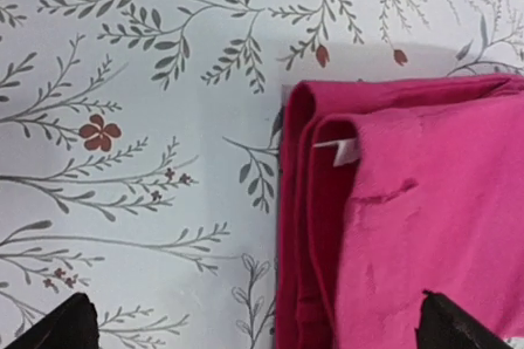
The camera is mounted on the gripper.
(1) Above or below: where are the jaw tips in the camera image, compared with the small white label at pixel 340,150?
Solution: below
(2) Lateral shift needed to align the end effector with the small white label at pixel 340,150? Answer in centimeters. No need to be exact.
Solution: right: 3 centimeters
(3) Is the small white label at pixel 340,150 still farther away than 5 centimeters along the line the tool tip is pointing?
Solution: yes
